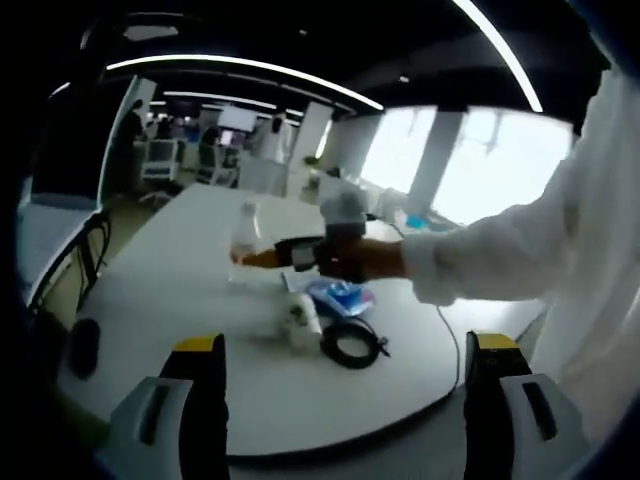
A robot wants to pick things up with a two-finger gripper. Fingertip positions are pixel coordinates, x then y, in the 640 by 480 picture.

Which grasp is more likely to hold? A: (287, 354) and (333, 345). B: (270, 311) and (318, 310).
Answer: B

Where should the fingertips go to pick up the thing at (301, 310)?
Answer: [[276, 324], [320, 319]]

